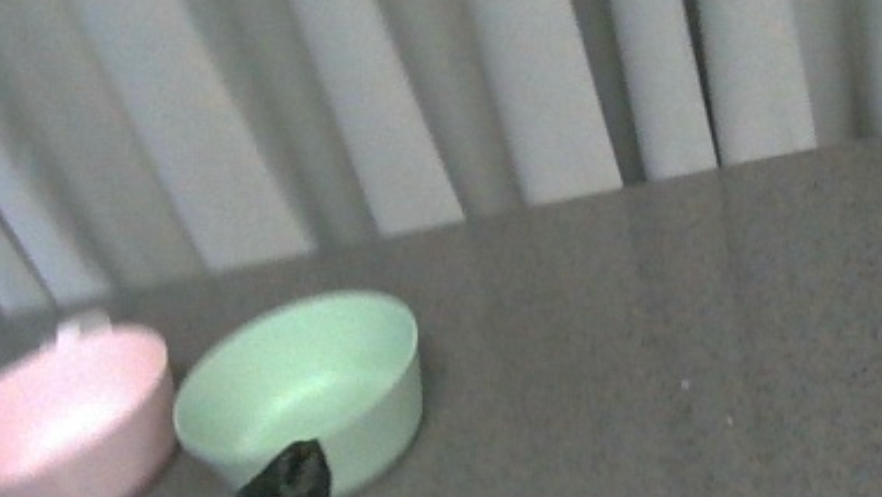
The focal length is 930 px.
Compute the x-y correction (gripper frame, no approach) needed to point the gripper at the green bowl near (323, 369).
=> left 11.5 cm, down 23.0 cm
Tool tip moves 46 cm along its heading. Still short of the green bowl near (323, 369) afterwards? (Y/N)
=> N
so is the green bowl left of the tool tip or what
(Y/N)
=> Y
